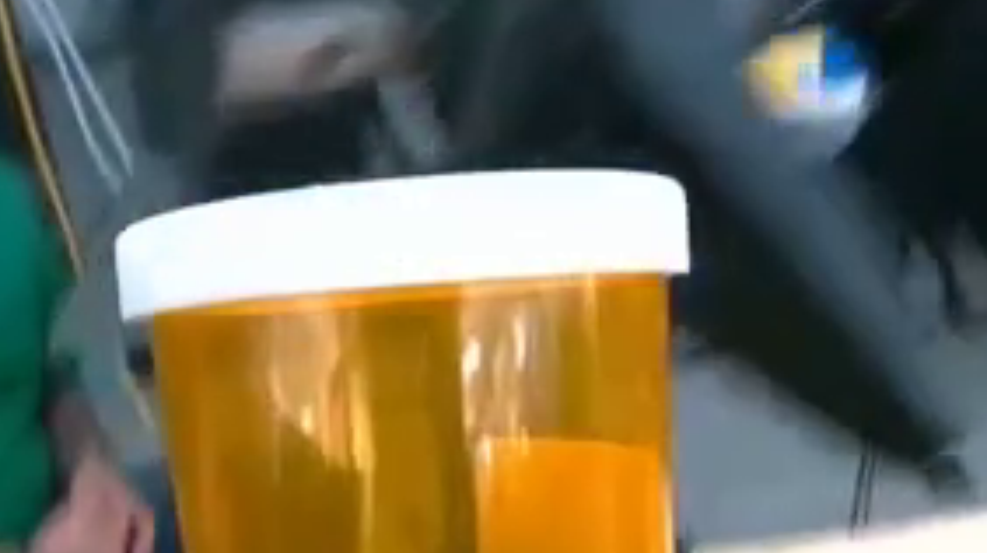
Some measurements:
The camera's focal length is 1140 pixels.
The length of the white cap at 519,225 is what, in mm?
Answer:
41 millimeters
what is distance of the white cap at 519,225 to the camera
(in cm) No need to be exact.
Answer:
7 centimeters
